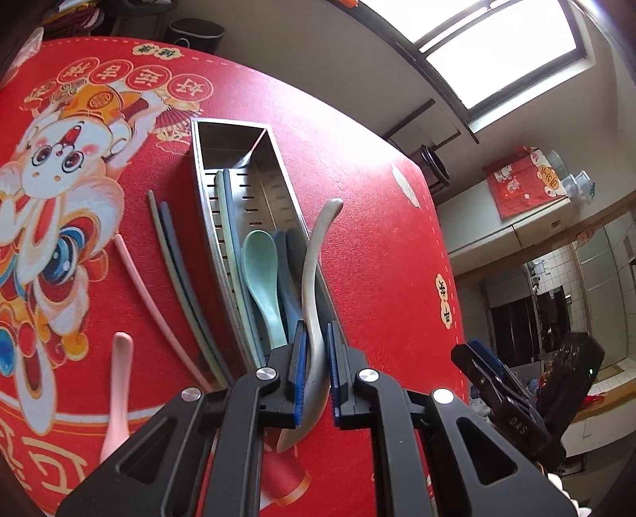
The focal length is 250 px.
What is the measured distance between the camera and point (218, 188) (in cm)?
22.7

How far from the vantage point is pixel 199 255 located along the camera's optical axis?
19.9 cm

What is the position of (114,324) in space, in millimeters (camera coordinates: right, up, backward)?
(-154, -46, -136)

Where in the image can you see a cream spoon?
(314, 270)

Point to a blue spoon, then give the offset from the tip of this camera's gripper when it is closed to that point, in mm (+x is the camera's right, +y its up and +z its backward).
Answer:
[284, 274], offset (-30, 25, -104)

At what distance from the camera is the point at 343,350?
92 mm

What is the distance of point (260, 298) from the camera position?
206mm

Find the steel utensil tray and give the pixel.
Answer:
(234, 133)

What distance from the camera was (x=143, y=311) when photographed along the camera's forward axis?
155mm

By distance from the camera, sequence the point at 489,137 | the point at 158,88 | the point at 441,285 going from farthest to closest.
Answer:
1. the point at 489,137
2. the point at 441,285
3. the point at 158,88

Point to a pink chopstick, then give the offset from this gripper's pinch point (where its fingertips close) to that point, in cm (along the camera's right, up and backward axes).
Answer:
(147,294), offset (-13.0, 1.2, -2.6)

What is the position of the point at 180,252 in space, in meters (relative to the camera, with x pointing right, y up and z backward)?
(-0.113, 0.010, -0.184)

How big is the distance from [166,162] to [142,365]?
0.193 m

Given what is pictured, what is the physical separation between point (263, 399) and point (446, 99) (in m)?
1.553

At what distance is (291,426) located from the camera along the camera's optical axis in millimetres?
64

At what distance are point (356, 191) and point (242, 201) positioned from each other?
20.1 centimetres

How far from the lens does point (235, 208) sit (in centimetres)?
23.8

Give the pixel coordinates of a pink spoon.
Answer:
(118, 378)

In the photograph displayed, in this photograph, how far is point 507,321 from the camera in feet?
8.376

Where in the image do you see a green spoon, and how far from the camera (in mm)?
(260, 270), 216 mm

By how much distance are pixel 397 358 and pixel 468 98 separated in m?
1.736

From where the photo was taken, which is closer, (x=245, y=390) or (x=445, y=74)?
(x=245, y=390)

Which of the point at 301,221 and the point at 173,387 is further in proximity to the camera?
the point at 301,221
